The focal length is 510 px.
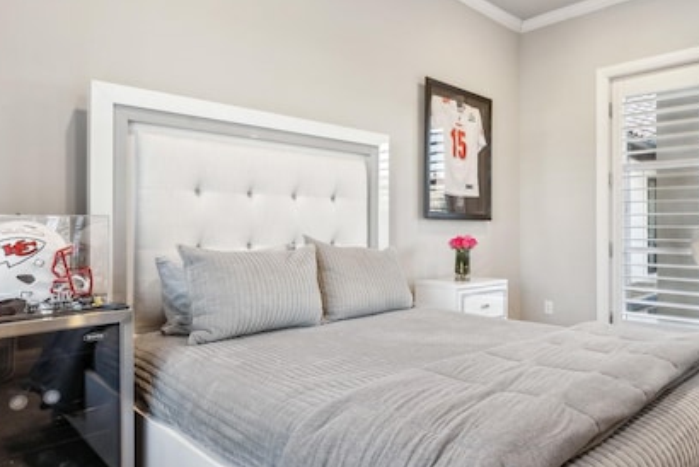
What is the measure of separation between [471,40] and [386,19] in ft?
3.07

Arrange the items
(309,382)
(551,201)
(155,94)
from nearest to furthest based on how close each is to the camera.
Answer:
(309,382) < (155,94) < (551,201)

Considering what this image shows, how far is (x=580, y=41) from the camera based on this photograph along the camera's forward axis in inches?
153

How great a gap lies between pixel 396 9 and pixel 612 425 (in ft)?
9.98

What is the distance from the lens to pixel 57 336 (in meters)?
1.62

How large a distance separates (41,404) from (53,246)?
48 cm

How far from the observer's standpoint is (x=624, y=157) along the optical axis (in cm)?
365

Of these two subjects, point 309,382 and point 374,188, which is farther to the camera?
point 374,188

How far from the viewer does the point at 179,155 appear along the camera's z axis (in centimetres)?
226

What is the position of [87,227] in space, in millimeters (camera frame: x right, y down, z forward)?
(-894, -24, 1883)

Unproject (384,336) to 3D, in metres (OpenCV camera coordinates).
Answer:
(0.14, 0.39, 1.95)

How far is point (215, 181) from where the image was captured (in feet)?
7.74

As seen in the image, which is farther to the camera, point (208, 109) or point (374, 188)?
point (374, 188)

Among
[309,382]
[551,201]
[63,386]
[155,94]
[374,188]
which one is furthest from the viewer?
[551,201]

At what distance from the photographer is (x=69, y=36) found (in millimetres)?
2135

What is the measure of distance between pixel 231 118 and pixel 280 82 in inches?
18.9

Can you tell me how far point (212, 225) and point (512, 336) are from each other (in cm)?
138

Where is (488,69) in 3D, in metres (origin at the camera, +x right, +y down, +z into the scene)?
(1.15, -1.36, 4.03)

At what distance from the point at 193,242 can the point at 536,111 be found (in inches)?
125

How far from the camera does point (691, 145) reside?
3.29 meters

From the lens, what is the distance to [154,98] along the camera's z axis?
2193mm

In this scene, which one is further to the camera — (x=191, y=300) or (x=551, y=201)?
(x=551, y=201)

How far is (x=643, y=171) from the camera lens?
11.6ft
